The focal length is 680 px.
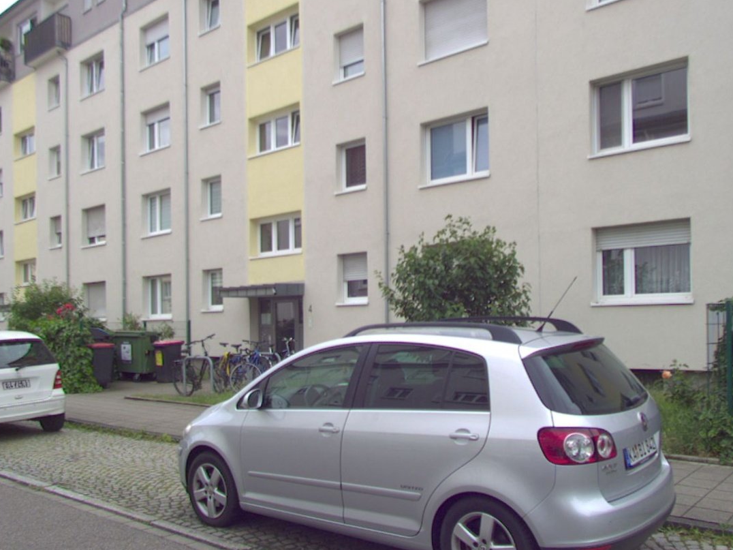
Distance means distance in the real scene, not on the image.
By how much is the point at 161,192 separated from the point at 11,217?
1179 cm

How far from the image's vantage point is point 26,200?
2969cm

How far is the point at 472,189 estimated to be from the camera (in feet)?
47.8

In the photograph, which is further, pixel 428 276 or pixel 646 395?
pixel 428 276

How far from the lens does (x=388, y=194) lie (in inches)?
632

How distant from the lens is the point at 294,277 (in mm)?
18038

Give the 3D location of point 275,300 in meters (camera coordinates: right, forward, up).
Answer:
(-2.54, 18.94, -0.71)

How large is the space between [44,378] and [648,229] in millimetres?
10432

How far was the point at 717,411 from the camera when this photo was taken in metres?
6.82

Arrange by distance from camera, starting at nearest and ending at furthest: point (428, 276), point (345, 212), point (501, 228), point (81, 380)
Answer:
point (428, 276)
point (501, 228)
point (81, 380)
point (345, 212)

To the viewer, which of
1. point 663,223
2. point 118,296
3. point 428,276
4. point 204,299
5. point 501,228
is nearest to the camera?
point 428,276

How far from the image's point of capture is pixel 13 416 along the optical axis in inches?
384

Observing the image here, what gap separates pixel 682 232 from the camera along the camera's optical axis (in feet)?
39.2

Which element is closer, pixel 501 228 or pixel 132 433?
pixel 132 433

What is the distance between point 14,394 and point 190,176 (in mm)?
12426

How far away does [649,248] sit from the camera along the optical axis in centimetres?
1264

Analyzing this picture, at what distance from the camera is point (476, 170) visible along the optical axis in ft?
48.8

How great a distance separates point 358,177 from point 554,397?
14147 mm

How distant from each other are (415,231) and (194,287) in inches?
336

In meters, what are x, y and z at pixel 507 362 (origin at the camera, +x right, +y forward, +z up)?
(0.82, 3.97, -0.50)

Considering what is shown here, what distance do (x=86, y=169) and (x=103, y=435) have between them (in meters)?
18.5

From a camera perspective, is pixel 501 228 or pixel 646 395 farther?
pixel 501 228

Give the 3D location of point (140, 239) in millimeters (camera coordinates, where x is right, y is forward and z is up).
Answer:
(-7651, 23048, 1155)
